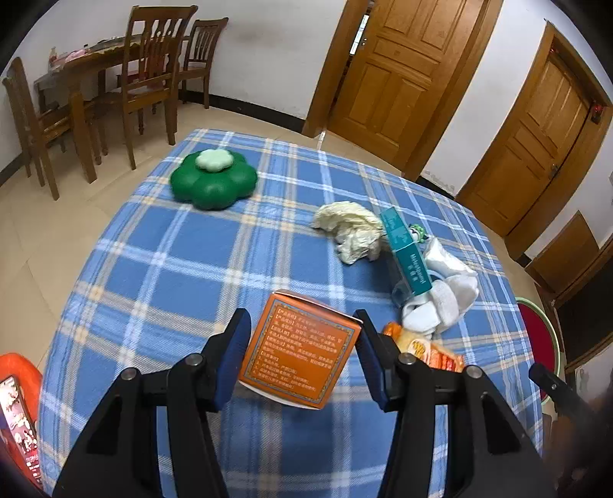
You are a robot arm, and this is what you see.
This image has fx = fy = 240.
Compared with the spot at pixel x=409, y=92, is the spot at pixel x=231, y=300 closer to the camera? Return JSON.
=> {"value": true}
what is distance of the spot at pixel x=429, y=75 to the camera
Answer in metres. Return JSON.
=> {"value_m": 1.21}
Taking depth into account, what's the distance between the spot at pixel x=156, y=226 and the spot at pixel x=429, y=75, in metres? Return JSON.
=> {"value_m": 2.00}
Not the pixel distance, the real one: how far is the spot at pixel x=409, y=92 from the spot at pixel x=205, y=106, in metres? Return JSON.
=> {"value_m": 1.78}
